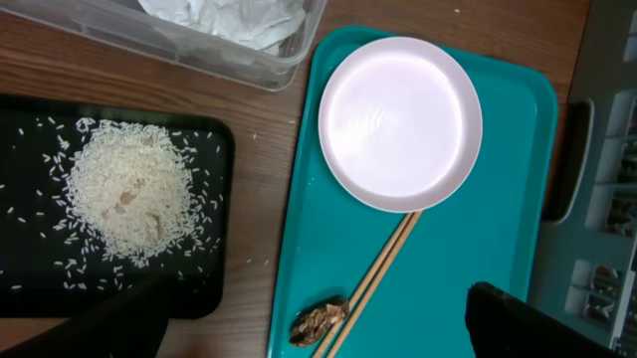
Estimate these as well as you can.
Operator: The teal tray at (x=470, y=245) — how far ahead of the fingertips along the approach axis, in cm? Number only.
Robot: 24.3
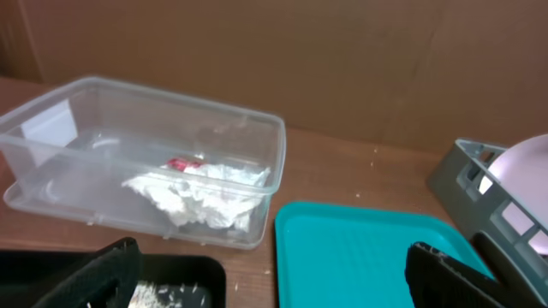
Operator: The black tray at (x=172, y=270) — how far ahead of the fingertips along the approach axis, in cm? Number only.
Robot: 13.1
